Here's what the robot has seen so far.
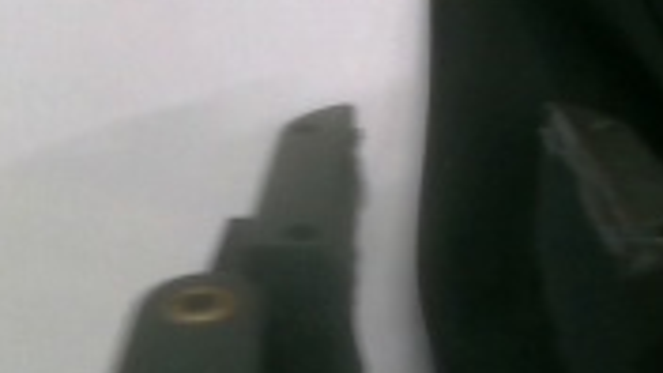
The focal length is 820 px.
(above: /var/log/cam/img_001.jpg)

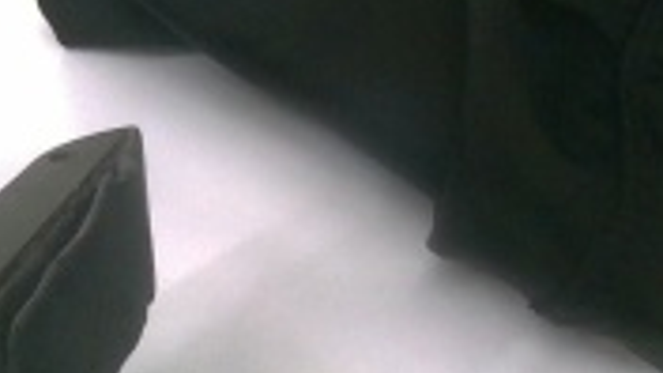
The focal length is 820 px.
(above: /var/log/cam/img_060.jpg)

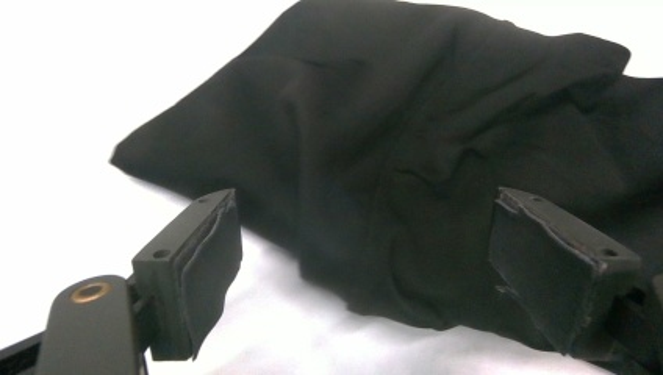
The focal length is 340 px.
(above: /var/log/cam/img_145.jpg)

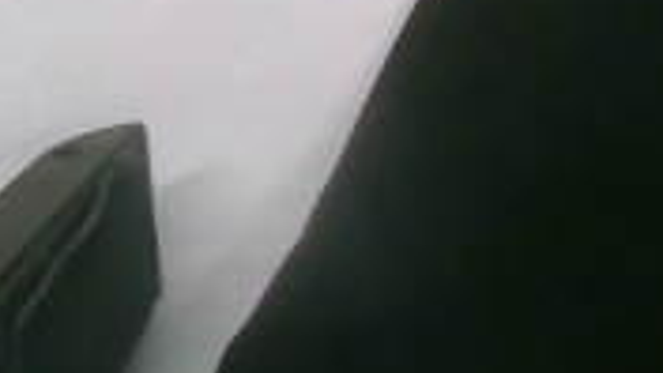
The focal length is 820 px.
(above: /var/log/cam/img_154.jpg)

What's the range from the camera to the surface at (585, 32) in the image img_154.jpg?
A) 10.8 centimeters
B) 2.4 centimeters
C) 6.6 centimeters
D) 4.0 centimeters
A
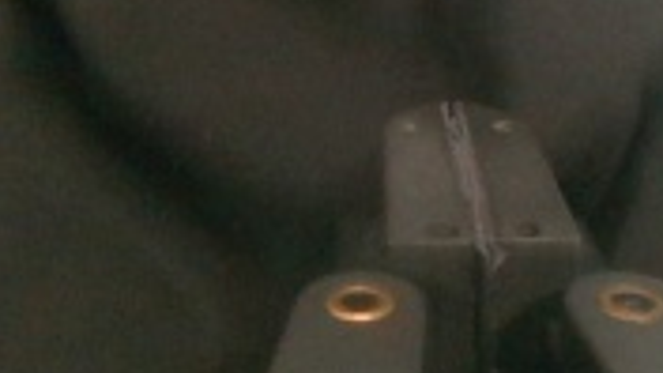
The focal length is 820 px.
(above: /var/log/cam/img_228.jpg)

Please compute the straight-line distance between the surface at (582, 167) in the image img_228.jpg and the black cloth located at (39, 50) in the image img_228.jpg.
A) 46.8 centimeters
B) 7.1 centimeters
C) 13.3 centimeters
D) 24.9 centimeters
B
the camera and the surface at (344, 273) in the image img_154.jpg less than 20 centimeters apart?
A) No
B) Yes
B
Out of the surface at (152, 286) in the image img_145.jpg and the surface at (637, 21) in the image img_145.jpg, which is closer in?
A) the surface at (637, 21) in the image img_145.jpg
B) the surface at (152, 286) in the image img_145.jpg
B
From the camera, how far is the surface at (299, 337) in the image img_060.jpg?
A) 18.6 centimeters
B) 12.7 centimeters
B
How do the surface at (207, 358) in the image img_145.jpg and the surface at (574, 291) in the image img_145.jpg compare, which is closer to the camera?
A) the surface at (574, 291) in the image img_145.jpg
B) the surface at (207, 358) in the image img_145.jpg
A
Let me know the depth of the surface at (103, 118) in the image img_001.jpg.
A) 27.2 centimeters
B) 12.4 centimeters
B
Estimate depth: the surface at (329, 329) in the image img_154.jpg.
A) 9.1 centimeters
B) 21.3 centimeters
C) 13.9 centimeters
A
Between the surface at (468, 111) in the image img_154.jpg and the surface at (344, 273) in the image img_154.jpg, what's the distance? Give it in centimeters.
2.6 centimeters
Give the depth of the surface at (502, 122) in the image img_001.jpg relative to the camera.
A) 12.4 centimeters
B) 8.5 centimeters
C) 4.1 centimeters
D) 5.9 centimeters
A
